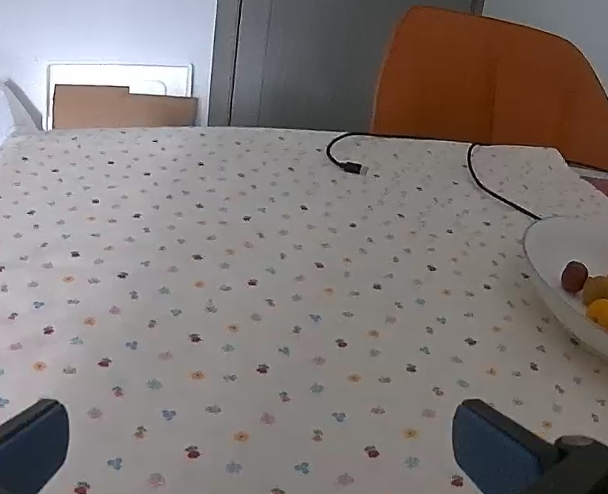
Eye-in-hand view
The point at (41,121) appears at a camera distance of 174cm.
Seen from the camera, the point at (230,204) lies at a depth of 50cm.
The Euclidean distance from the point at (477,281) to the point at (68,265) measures 31cm.
